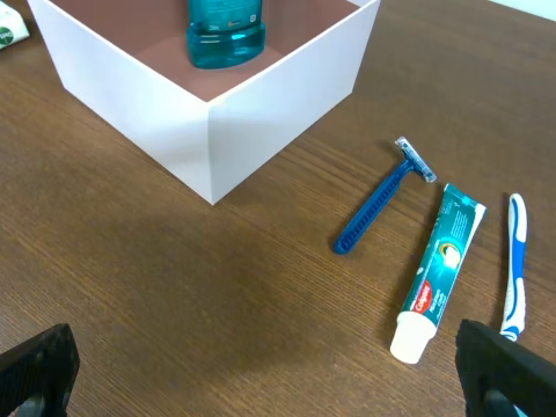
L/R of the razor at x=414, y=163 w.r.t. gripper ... Right
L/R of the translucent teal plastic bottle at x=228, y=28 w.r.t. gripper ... Left
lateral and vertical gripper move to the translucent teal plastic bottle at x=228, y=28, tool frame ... Left: 1 inch / up: 3 inches
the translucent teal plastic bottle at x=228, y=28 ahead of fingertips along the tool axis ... 12 inches
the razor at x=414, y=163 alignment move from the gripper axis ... Right: 5 inches, then down: 1 inch
